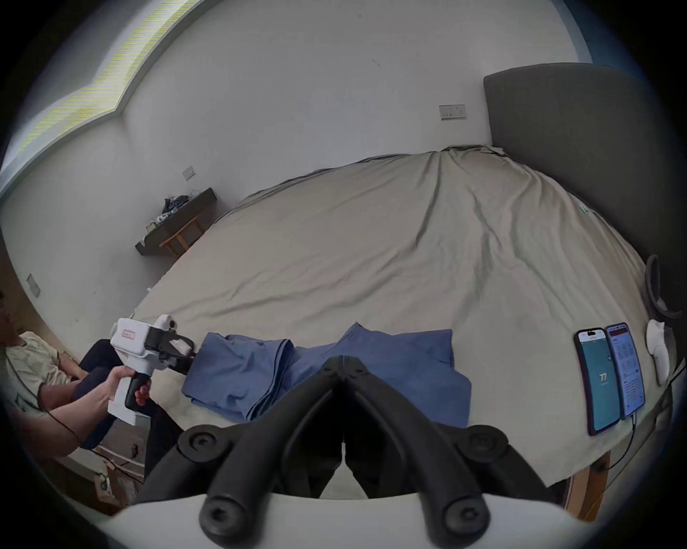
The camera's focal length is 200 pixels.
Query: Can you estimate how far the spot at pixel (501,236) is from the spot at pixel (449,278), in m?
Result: 0.189
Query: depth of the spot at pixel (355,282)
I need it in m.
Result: 0.387
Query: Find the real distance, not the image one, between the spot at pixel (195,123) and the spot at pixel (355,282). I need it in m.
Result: 1.931
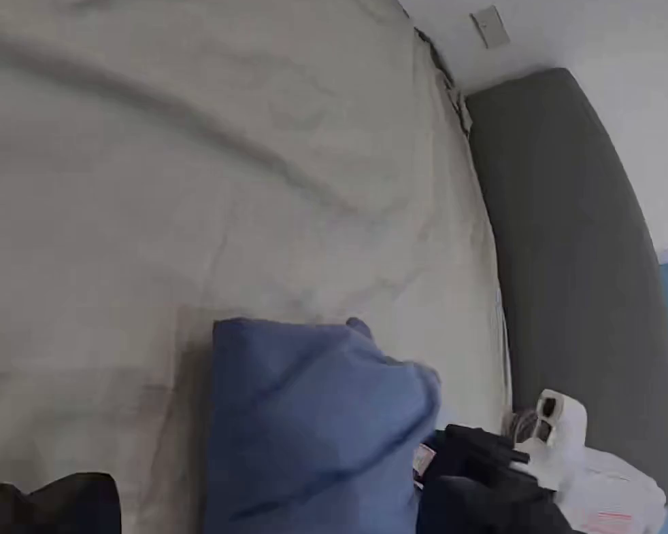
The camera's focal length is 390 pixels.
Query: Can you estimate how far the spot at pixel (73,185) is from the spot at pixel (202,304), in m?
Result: 0.072
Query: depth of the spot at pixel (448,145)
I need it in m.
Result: 0.879
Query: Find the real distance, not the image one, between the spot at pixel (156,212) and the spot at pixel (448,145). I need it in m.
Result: 0.853
